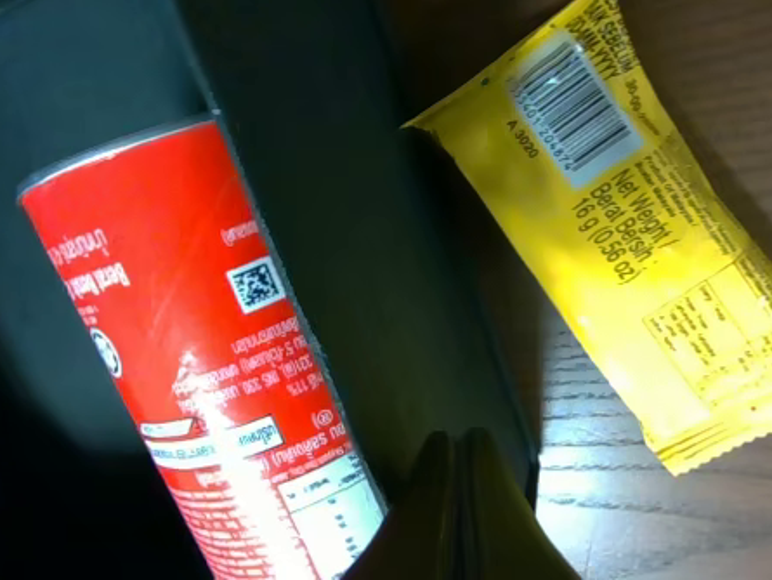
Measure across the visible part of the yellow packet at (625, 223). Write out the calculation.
Real size ~ 11.3 cm
Endpoints: (507, 52), (768, 432)
Size in pixels = sqrt((768 - 507)**2 + (432 - 52)**2) = 461 px
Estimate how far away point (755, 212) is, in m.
0.14
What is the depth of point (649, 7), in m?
0.13
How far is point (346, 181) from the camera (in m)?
0.10
